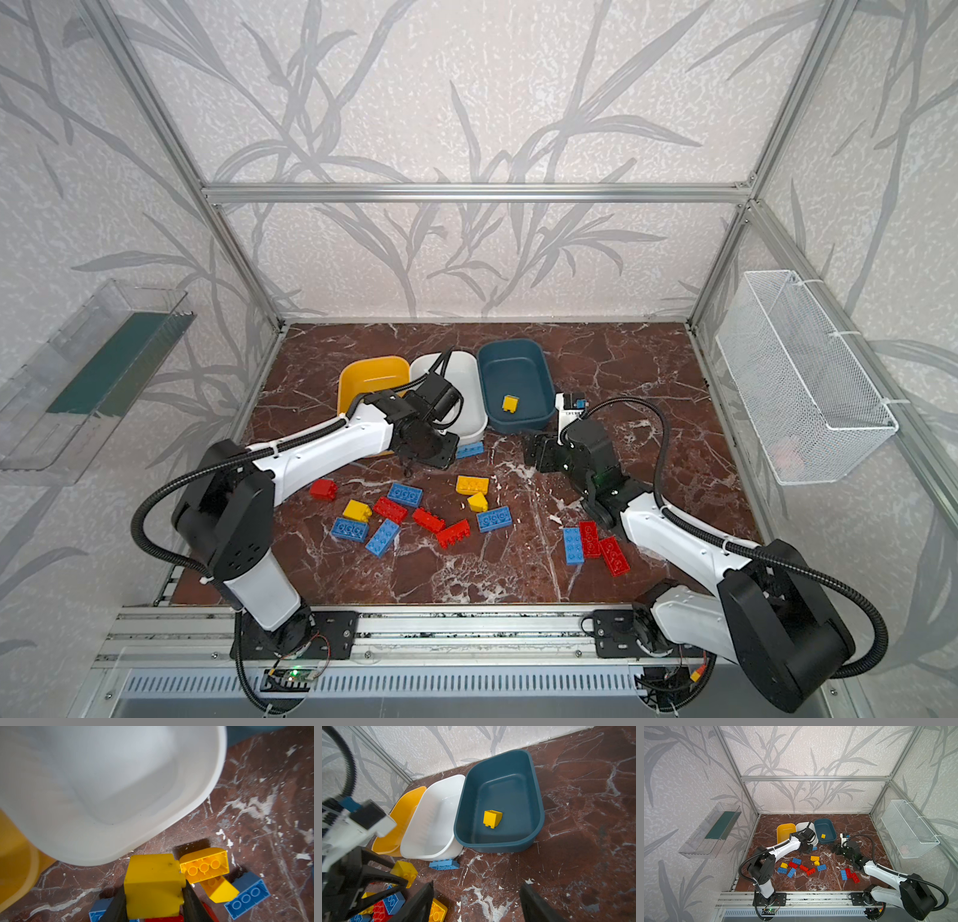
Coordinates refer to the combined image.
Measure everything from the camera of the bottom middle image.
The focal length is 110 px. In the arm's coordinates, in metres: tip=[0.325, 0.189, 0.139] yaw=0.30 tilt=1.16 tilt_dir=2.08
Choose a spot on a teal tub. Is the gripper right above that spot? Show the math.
Teal tub: pixel (500, 847)
Spot straight below the gripper: (506, 900)
Offset right in the picture: about 0.013 m (measured in the arm's xy plane; from this camera angle, the point appears left of the landing spot)
Offset up in the picture: about 0.064 m
Picture right, in the arm's axes = (cos(yaw), sin(yaw)) = (cos(0.30), sin(0.30)) = (0.955, 0.296)
Picture up, in the arm's axes = (-sin(yaw), cos(yaw)) = (-0.296, 0.955)
Move = offset right * picture right + offset up * picture up = 0.013 * (0.955, 0.296) + 0.064 * (-0.296, 0.955) = (-0.007, 0.065) m
New position = tip + move = (0.325, 0.189) + (-0.007, 0.065) = (0.318, 0.254) m
Length of the move = sqrt((-0.007)^2 + 0.065^2) = 0.065 m
Lined up (within 0.02 m)? 0.065 >= 0.02, so no
